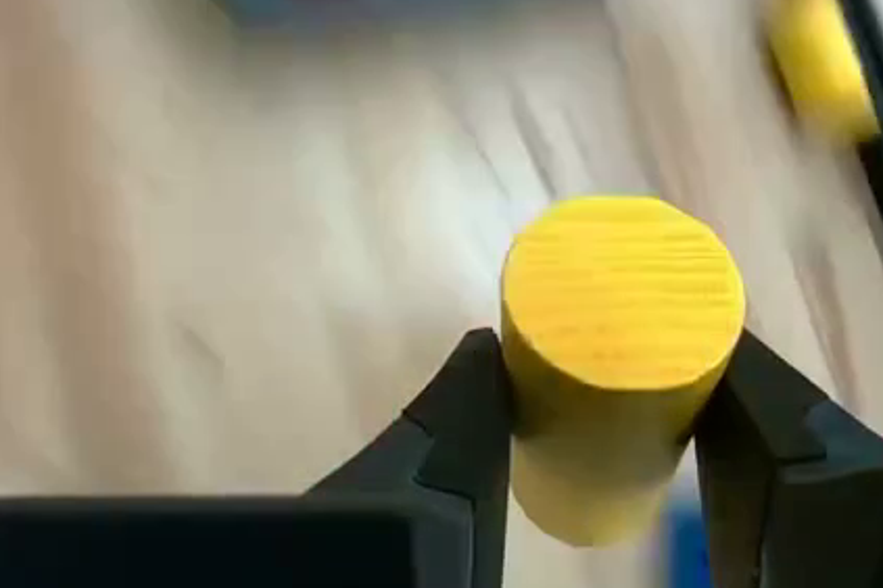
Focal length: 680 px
(1) Would the round yellow block go between two walls 2 inches apart?
Solution: yes
(2) Estimate the distance from the camera to the round yellow block. A rough figure will do. Say it as you would aloud.
Solution: three inches
